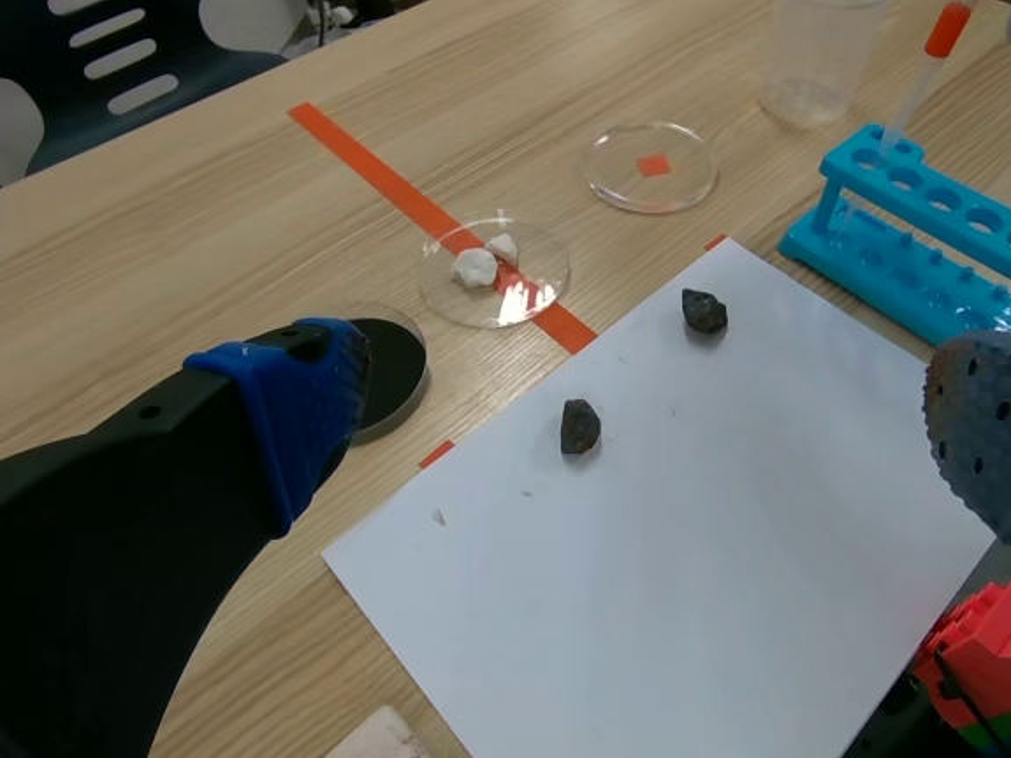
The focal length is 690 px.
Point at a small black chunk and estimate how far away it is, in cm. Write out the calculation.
Pixel: (581, 433)
Endpoints: (581, 400), (581, 452)
Size in pixels = 452 − 400 = 52 px
True size ≈ 2.6 cm
Depth = focal length × true size / size in pixels = 690 × 2.6 / 52 = 34.5 cm
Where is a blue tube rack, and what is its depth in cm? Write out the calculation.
Pixel: (936, 296)
Endpoints: (909, 330), (985, 198)
Size in pixels = √((985 − 909)² + (330 − 198)²) = 152 px
True size ≈ 7.8 cm
Depth = focal length × true size / size in pixels = 690 × 7.8 / 152 = 35.4 cm
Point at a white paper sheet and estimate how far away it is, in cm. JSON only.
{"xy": [716, 586], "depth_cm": 30.5}
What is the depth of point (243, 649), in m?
0.291
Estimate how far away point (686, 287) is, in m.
0.392
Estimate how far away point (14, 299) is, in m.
0.414
